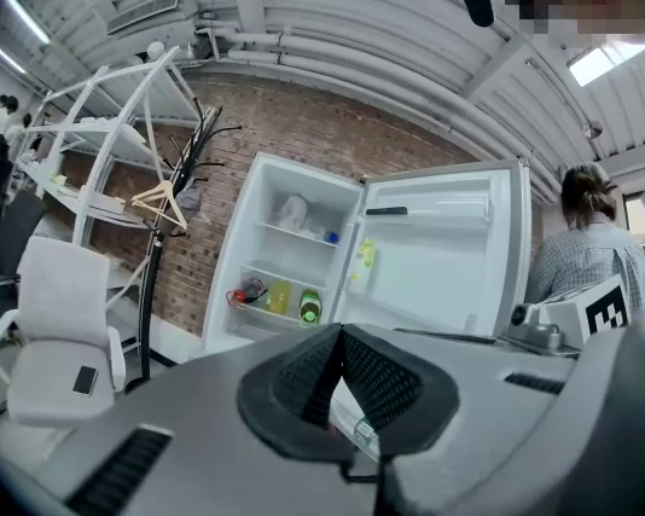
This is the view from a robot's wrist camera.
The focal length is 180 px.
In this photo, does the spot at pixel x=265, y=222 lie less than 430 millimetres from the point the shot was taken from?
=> no
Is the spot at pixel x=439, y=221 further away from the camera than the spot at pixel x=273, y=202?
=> no
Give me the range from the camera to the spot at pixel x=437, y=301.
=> 352 millimetres
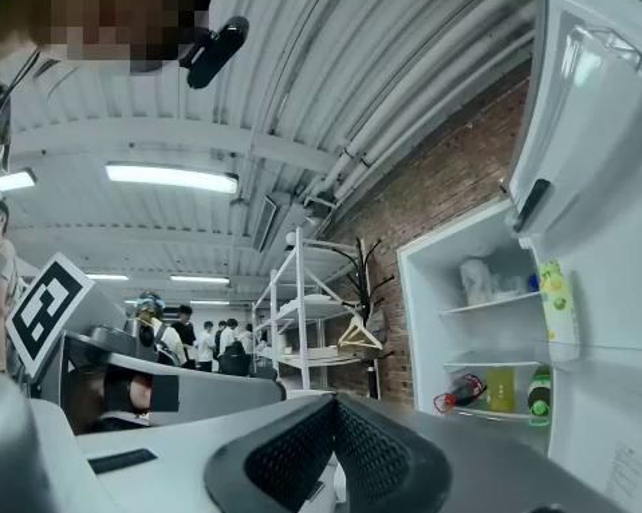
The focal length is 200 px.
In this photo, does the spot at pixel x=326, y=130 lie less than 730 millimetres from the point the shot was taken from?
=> no
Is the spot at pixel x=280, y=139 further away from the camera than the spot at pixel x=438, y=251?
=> yes
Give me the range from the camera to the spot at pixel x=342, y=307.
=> 1654 millimetres
